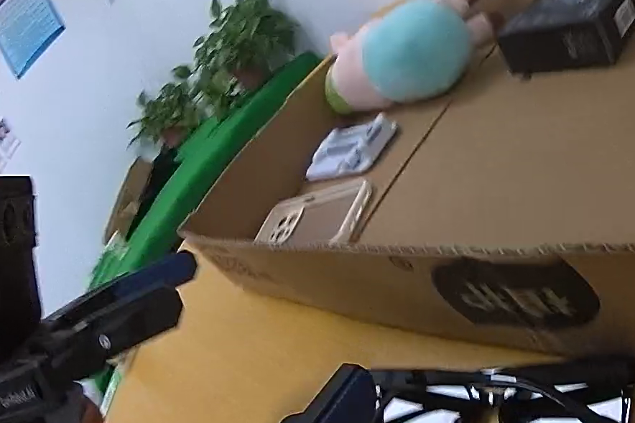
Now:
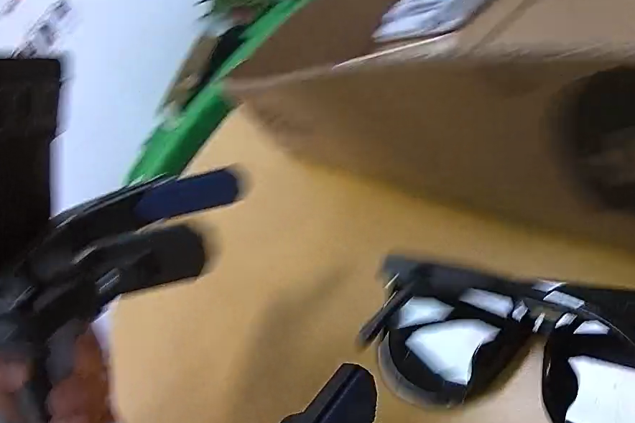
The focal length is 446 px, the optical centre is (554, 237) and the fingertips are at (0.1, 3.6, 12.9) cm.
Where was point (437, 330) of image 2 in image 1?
[417, 419]
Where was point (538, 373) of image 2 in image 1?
out of view
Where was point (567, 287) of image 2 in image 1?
[501, 370]
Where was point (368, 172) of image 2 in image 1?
[319, 306]
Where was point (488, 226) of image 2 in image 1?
[420, 344]
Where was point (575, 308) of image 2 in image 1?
[512, 383]
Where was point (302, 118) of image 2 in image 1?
[256, 268]
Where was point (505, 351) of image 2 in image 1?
out of view
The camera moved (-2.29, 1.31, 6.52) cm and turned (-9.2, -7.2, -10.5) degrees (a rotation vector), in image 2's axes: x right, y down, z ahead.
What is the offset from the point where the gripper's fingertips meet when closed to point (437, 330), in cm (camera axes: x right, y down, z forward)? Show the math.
Match in image 1: (417, 419)
Lens distortion: too large to triangulate
Estimated depth ≈ 14.6 cm
Right of the camera ≈ -4.0 cm
Down from the camera ≈ 3.2 cm
From the fingertips = (right, down, depth) - fingertips = (-4.0, 3.2, 14.6) - (0.1, 3.6, 12.9) = (-4.1, -0.4, 1.7) cm
Is that point where the fingertips would close? no
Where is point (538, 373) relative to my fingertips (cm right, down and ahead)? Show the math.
Match in image 1: out of view, so can't triangulate
Estimated depth ≈ 12.9 cm
Right of the camera ≈ -0.5 cm
Down from the camera ≈ 4.1 cm
From the fingertips = (right, down, depth) - fingertips = (-0.5, 4.1, 12.9) - (0.1, 3.6, 12.9) = (-0.6, 0.5, 0.0) cm
Is that point where the fingertips would close? yes
